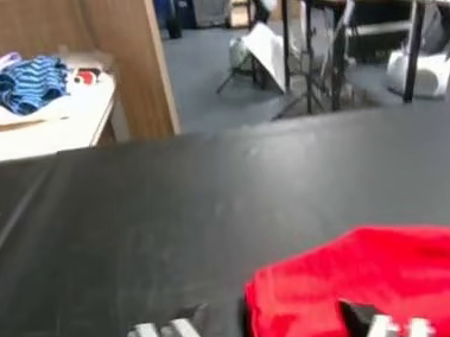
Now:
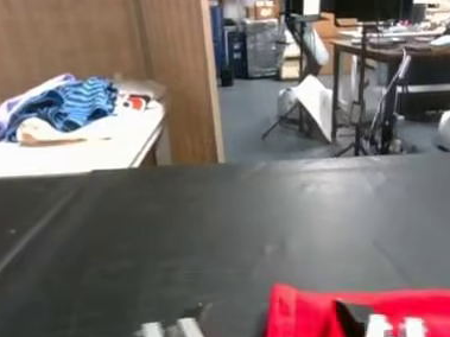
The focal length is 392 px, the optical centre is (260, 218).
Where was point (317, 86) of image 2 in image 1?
[268, 34]
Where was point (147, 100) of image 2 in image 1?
[97, 73]
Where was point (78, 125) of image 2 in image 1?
[34, 106]
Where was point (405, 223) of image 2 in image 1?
[328, 176]
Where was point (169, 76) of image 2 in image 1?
[114, 43]
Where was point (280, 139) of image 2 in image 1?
[235, 92]
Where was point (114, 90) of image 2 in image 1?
[63, 66]
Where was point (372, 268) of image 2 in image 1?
[299, 216]
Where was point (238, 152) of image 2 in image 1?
[194, 109]
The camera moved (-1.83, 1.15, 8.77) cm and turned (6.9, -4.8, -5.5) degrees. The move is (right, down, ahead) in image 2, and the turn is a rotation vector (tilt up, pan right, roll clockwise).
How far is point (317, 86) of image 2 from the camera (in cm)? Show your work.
Match in image 1: (268, 34)
Lens distortion: small
Corrected for the turn = (268, 34) rotated by (-6.9, 4.8, 5.5) degrees = (315, 91)
Disparity in y = 91 − 86 = 5 px, too small to triangulate
Estimated depth ≈ 316.9 cm
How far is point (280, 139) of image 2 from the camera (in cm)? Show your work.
Match in image 1: (235, 92)
Lens distortion: small
Corrected for the turn = (235, 92) rotated by (-6.9, 4.8, 5.5) degrees = (278, 142)
Disparity in y = 142 − 139 = 3 px, too small to triangulate
Estimated depth ≈ 321.4 cm
